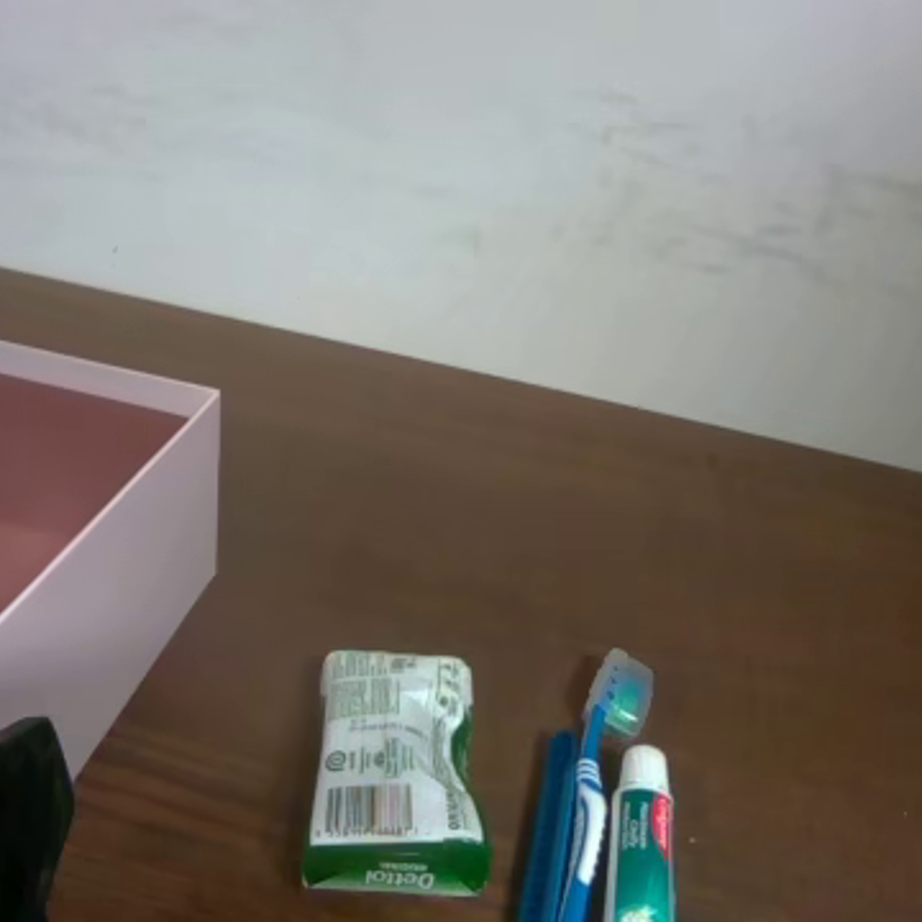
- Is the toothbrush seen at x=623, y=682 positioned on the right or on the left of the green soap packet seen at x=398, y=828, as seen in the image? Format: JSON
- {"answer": "right"}
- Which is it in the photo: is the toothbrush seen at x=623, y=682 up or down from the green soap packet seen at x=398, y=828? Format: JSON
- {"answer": "up"}
